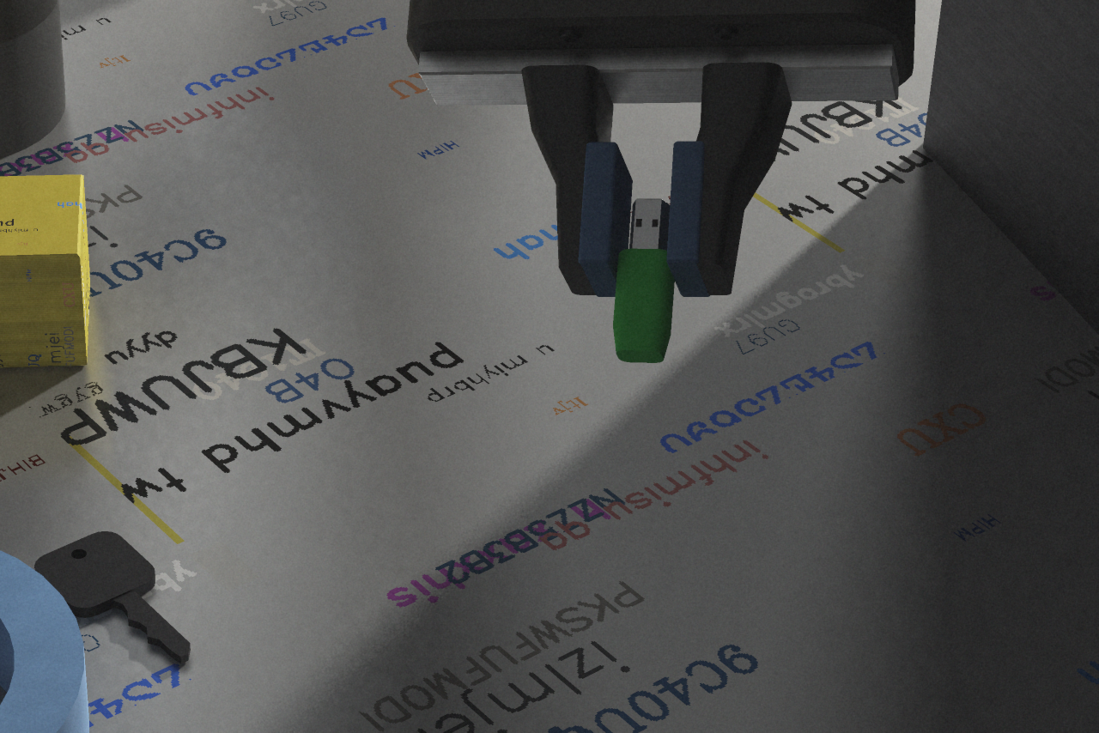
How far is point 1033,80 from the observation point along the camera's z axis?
2.867 feet

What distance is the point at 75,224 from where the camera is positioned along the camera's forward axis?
2.703 feet

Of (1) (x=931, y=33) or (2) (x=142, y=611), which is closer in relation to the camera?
(2) (x=142, y=611)

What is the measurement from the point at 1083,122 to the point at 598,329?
15.3 cm

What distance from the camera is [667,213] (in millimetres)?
634

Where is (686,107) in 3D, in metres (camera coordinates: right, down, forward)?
(0.045, -0.085, 0.965)

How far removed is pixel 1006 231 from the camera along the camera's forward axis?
907mm

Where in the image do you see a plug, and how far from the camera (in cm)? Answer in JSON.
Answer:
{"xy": [644, 287], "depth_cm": 62.5}

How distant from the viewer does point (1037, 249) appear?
2.922ft

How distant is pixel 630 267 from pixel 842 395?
0.726 feet

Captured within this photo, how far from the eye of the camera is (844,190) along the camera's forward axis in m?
0.93

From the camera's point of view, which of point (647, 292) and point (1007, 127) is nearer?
point (647, 292)

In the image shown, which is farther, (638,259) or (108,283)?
(108,283)

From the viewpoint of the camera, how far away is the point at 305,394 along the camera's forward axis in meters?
0.83

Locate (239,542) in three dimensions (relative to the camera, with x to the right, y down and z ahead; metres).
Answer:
(-0.081, 0.046, 0.771)

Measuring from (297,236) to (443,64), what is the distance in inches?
9.99

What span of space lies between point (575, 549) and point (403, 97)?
24.0cm

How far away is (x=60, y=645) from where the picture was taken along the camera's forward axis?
2.295ft
